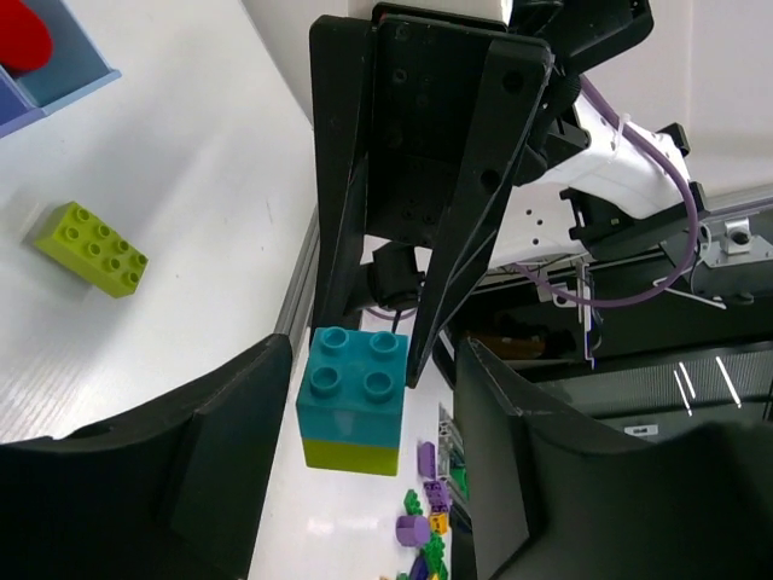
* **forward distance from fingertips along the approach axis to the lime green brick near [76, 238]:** 13.0 cm
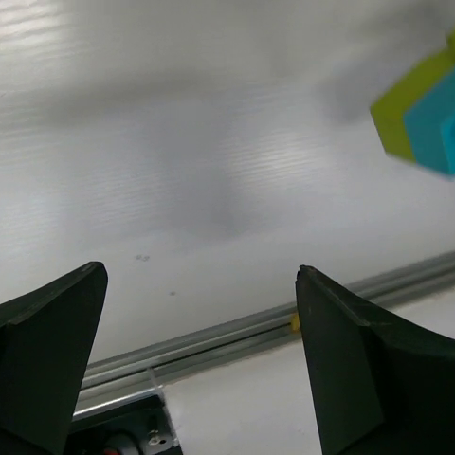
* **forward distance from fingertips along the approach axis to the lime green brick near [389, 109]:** 6.5 cm
